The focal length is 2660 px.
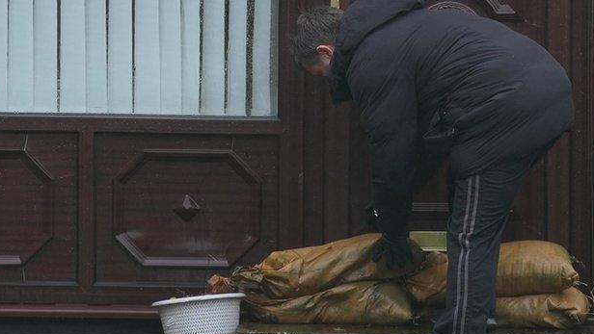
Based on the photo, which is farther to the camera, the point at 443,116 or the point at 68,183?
the point at 68,183

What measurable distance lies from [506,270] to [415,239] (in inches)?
41.0

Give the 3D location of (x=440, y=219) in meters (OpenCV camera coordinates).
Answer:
(0.68, 0.25, 12.65)

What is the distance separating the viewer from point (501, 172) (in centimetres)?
1073

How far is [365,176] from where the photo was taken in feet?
41.8

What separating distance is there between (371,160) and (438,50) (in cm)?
95

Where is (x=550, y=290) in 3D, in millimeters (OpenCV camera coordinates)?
(1105, 539, 11606)

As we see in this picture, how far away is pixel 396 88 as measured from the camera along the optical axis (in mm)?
10643

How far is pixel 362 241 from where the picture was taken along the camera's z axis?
11.9 metres

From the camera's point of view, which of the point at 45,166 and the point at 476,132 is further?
the point at 45,166

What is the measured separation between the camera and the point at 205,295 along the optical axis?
1184cm

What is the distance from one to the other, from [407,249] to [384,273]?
1.04 ft

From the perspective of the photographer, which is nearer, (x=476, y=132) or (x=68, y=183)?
(x=476, y=132)

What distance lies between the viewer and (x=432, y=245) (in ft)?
40.9

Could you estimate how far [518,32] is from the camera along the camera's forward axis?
12.5 metres

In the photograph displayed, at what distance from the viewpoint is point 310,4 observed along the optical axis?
12615 millimetres

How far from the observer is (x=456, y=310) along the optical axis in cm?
1073

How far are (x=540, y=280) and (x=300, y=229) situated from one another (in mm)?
1629

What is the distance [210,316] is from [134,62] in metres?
1.88

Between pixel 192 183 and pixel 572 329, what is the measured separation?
2.18 meters

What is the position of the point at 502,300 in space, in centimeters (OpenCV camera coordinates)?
(90, 59, 1163)
